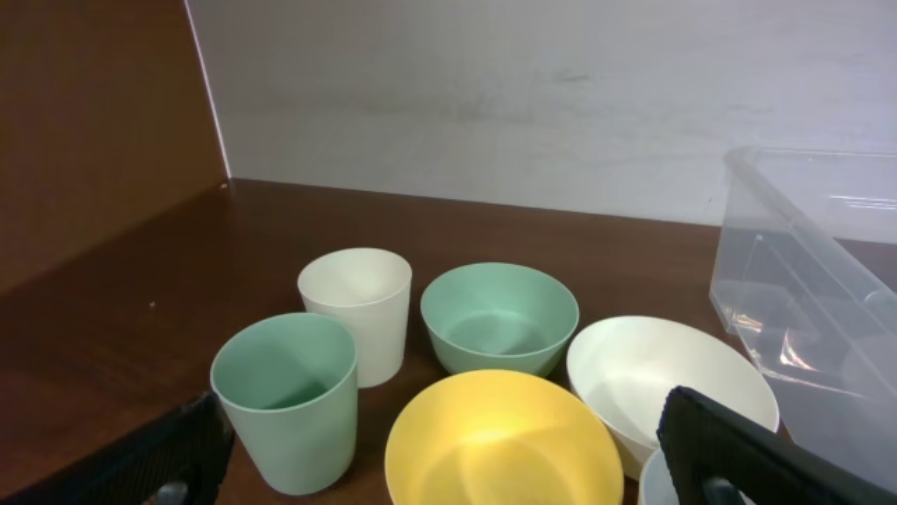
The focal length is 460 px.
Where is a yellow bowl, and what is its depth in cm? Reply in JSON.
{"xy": [496, 442], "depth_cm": 28.7}
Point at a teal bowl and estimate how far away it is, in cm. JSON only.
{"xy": [499, 310], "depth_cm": 40.9}
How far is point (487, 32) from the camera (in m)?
0.545
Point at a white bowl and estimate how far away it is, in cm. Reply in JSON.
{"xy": [637, 355], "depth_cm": 34.1}
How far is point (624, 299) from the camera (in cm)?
43.5
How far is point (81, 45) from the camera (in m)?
0.505
